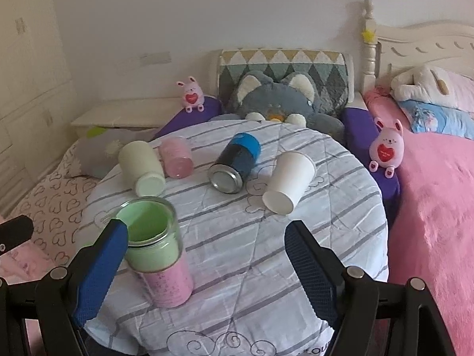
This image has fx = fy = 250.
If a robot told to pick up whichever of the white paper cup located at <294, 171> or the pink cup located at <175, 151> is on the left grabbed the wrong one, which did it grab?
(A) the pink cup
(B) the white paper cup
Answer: B
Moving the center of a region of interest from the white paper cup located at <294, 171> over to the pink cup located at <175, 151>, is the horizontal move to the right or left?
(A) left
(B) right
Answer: A
